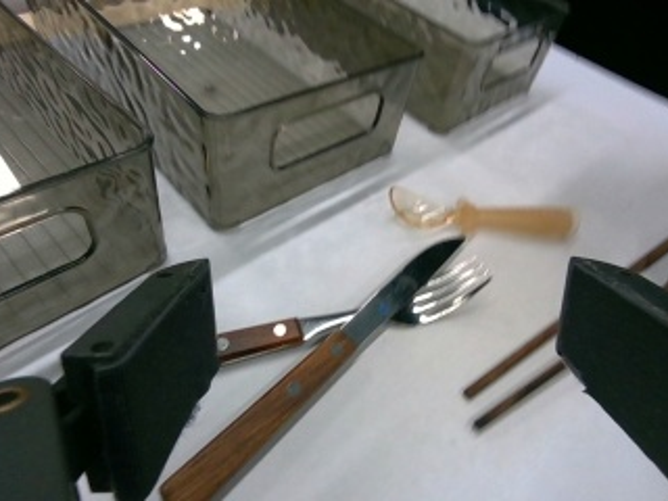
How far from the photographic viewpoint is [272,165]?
0.25 meters

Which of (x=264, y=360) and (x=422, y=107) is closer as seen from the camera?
(x=264, y=360)

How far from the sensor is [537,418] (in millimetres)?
209

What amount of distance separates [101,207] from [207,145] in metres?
0.06

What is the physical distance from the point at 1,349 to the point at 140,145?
10.6 cm

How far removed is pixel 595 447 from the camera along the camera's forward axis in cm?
20.4

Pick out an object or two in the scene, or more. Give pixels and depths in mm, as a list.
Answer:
- fork [322, 326]: 222 mm
- wooden-handled knife [328, 362]: 205 mm

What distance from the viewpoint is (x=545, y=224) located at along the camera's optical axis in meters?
0.28

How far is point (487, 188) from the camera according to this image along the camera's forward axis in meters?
0.32

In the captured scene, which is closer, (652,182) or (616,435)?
(616,435)

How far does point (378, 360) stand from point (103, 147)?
0.570ft

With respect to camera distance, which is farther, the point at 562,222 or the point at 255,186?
the point at 562,222

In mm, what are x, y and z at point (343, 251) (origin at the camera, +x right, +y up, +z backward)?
(6, -1, -262)

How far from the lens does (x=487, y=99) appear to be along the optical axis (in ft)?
1.22

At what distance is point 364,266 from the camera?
0.26 metres

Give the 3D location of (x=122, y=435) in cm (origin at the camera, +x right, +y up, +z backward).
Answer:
(-3.0, -2.6, -6.5)

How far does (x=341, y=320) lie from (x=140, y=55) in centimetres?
16.4

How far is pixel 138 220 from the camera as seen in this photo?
20.4 centimetres
